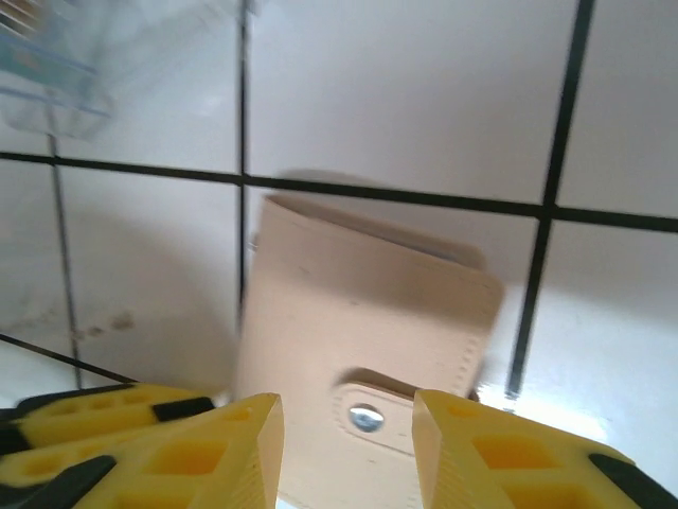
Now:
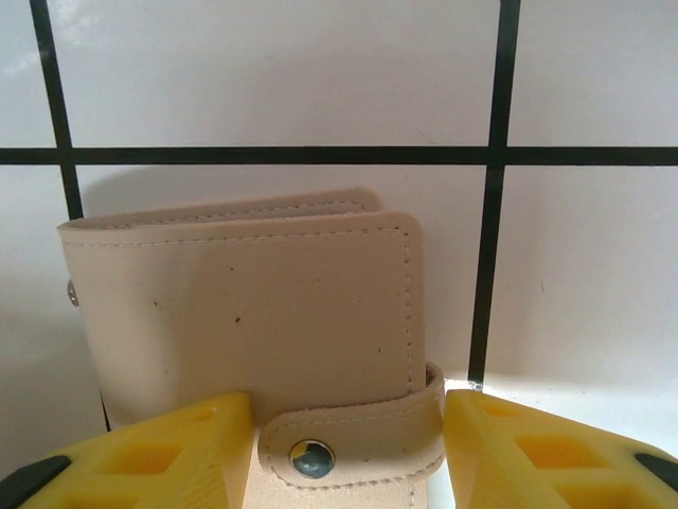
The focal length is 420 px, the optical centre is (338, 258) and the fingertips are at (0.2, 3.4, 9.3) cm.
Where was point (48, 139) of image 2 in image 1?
[231, 166]
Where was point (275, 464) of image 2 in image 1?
[338, 411]
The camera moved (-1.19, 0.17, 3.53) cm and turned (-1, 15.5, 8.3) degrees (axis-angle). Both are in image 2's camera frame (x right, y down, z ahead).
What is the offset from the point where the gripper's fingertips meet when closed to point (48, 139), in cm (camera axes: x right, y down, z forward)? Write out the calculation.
In image 1: (231, 166)
Lens distortion: small
Corrected for the turn = (231, 166) rotated by (1, -15.5, -8.3) degrees = (82, 174)
Disparity in y = 174 - 139 = 35 px
Pixels from centre = 174 - 258 = -84 px
Depth = (focal length * move down - pixels from centre * move ahead) / disparity = (420 * 0.17 - (-84) * 3.53) / 35 = (71.4 - (-296.52)) / 35 = 367.92 / 35 = 10.5 cm
Right of the camera ≈ -7.4 cm
Down from the camera ≈ -3.0 cm
From the fingertips = (right, down, depth) - fingertips = (-7.4, -3.0, 10.5) - (0.2, 3.4, 9.3) = (-7.6, -6.4, 1.2) cm
Between the fingers? no
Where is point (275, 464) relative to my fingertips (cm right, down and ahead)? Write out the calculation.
In image 1: (338, 411)
Lens distortion: small
Corrected for the turn = (338, 411) rotated by (1, -15.5, -8.3) degrees = (245, 414)
Disparity in y = 414 - 464 = -50 px
Pixels from centre = 414 - 258 = 156 px
Depth = (focal length * move down - pixels from centre * move ahead) / disparity = (420 * 0.17 - 156 * 3.53) / (-50) = (71.4 - 550.68) / (-50) = -479.28 / (-50) = 9.6 cm
Right of the camera = (x - centre x) * depth / focal length = (275 - 338) * 9.6 / 420 = -1.4 cm
Down from the camera = (y - centre y) * depth / focal length = (464 - 258) * 9.6 / 420 = 4.7 cm
From the fingertips = (right, down, depth) - fingertips = (-1.4, 4.7, 9.6) - (0.2, 3.4, 9.3) = (-1.6, 1.3, 0.3) cm
Between the fingers? maybe
